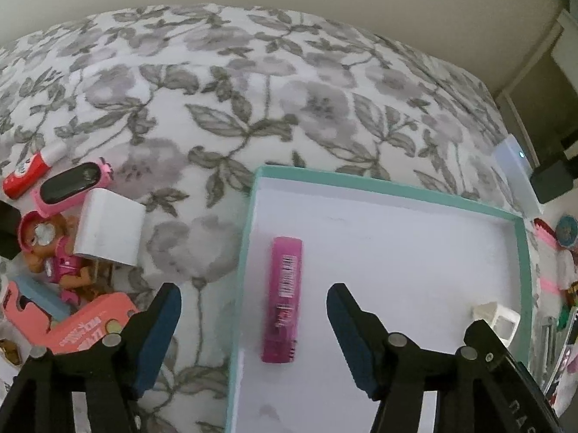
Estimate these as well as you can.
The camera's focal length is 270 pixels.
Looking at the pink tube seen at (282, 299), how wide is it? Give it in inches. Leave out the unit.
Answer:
0.8
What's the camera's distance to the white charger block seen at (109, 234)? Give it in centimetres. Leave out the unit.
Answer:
14.7
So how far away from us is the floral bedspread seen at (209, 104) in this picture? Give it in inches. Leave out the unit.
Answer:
8.8
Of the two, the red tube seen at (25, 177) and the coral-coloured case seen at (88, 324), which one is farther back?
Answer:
red tube
